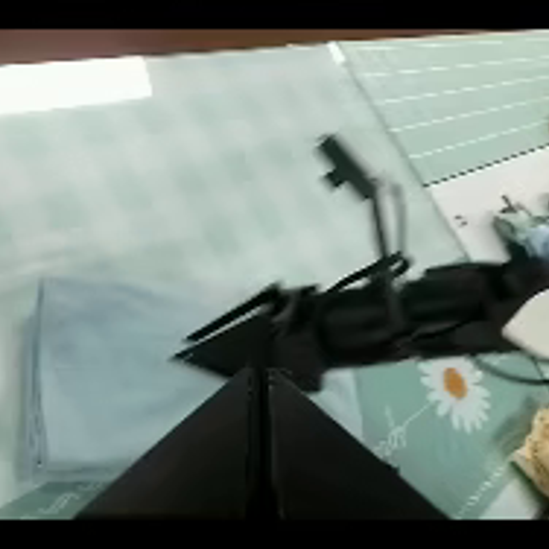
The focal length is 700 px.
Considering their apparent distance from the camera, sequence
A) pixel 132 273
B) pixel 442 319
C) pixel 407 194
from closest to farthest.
1. pixel 442 319
2. pixel 132 273
3. pixel 407 194

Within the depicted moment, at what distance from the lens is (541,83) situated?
1371 millimetres

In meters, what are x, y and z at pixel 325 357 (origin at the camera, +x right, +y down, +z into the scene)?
(0.036, 0.058, 0.492)

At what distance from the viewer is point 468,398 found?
0.83m

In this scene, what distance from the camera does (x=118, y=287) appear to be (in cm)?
63.3

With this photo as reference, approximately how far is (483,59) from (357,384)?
0.78m

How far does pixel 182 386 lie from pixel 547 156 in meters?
0.89

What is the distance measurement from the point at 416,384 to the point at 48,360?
1.364ft

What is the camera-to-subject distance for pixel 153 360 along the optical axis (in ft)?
2.03

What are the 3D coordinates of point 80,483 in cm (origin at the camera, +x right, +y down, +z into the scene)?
(-15.0, 16.1, 53.8)

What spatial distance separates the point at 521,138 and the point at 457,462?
66.6cm

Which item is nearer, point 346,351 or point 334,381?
point 346,351

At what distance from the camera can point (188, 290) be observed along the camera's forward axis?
0.68m

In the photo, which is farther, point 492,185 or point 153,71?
point 492,185

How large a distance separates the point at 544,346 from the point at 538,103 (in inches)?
38.85

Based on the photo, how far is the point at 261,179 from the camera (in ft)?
2.63

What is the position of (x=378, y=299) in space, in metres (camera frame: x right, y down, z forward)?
(0.071, 0.017, 0.480)

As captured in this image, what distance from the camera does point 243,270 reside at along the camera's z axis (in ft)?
2.39

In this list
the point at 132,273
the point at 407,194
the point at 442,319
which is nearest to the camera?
the point at 442,319

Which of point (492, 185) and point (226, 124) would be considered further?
point (492, 185)

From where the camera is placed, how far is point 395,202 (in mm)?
907

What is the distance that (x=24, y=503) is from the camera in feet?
1.67

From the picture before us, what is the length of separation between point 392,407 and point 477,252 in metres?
0.33
